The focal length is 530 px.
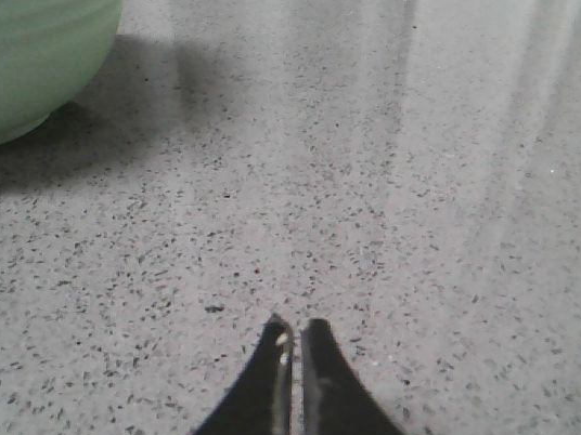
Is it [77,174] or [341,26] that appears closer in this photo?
[77,174]

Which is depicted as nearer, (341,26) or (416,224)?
(416,224)

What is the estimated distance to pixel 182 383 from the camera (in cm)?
15.5

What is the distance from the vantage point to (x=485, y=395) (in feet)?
0.503

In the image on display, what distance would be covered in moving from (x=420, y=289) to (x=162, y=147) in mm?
144

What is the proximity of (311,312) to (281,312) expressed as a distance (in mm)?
10

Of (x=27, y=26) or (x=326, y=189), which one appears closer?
(x=27, y=26)

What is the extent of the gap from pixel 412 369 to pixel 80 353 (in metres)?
0.100

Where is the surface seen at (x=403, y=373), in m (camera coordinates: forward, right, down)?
(0.159, 0.034, 0.047)

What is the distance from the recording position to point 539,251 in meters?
0.203

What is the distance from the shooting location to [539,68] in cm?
35.0

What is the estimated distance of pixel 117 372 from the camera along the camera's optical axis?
0.157 meters

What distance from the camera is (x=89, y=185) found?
23.3cm

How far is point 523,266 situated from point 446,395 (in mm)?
68

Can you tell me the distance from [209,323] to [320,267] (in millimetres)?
46

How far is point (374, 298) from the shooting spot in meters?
0.183

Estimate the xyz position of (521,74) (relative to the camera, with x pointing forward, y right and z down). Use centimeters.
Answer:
(34.1, 14.8, -9.2)

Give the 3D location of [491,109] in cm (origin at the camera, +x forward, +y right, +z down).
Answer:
(30.0, 11.3, -6.1)

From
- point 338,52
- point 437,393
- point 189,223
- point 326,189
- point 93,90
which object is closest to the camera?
point 437,393

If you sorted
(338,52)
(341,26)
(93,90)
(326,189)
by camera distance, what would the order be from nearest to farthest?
(326,189), (93,90), (338,52), (341,26)

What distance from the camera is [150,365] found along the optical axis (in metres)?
0.160

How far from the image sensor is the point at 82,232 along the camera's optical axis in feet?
0.682
